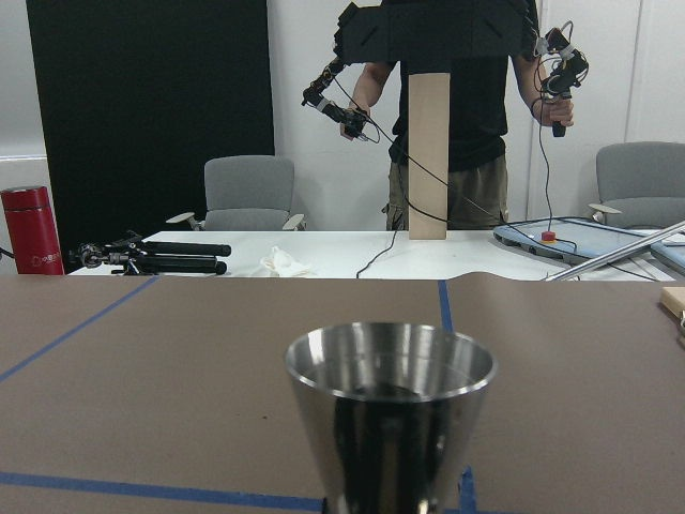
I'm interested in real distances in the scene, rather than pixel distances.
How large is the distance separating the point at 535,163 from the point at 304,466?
236.9 centimetres

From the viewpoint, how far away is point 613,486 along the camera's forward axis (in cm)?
29.6

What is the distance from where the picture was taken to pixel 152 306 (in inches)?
23.83

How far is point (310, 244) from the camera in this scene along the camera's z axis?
125.2 cm

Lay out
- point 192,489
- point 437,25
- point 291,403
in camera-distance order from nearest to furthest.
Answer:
point 192,489
point 291,403
point 437,25

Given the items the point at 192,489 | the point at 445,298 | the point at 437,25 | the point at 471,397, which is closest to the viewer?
the point at 471,397

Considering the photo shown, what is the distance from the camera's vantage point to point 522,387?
404 mm

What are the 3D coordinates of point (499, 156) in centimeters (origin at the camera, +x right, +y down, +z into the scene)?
(49.7, -32.7, 158.3)

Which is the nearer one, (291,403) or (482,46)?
(291,403)

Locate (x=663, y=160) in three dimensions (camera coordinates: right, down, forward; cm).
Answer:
(141.1, -44.0, 218.8)

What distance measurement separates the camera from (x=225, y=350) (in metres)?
0.486

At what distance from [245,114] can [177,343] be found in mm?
2043

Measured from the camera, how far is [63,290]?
0.673 metres

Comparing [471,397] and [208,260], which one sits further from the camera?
[208,260]

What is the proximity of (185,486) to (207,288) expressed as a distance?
1.229ft

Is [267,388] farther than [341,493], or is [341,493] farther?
[267,388]

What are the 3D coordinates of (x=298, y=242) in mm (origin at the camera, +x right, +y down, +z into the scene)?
(-116, -44, 1280)

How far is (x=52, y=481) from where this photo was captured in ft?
1.051

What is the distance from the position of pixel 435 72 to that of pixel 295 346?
1.039 meters

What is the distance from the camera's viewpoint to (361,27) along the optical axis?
44.81 inches

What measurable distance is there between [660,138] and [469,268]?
1868 mm

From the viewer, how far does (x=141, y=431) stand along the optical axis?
1.210 feet

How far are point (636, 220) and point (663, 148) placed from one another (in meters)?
0.338
